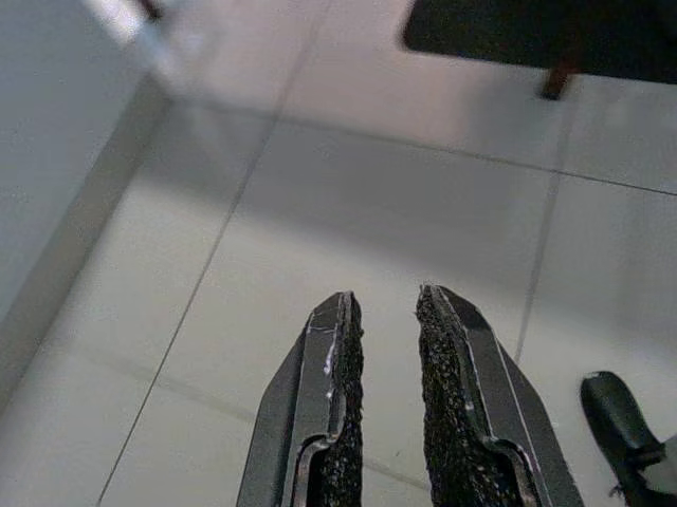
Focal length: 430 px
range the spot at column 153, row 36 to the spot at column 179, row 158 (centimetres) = 42
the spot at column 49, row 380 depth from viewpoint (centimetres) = 83
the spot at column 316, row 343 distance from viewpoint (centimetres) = 8
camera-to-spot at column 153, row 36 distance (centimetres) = 112
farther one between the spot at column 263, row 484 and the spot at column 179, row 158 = spot at column 179, row 158
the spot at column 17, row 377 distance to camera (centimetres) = 85
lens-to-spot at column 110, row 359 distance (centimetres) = 81
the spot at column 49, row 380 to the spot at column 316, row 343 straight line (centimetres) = 96
